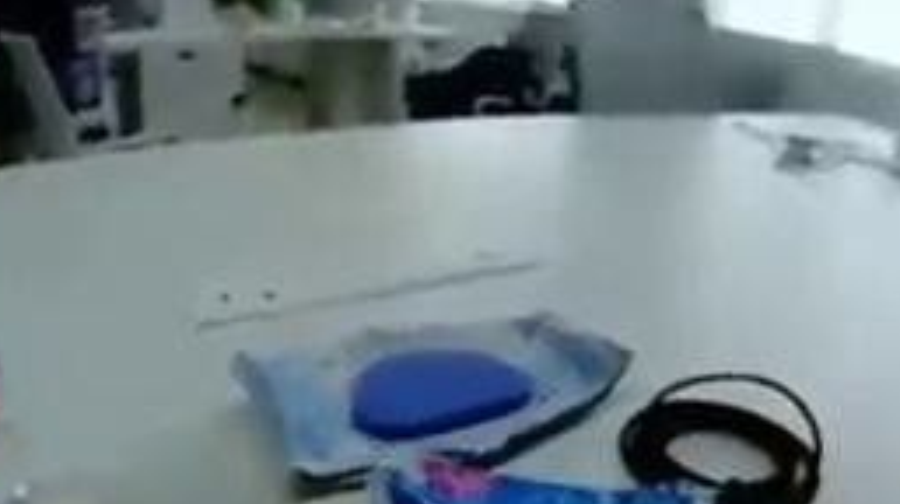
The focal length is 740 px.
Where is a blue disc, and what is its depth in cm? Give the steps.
Pixel: (421, 390)
Opposite edges: (351, 395), (530, 395)
Size in the image = 530 - 351 = 179 px
Physical size: about 10.2 cm
Depth = focal length * physical size / size in the image = 740 * 10.2 / 179 = 42.2 cm
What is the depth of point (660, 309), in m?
0.574
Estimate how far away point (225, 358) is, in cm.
45.8
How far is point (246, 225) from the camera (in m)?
0.696
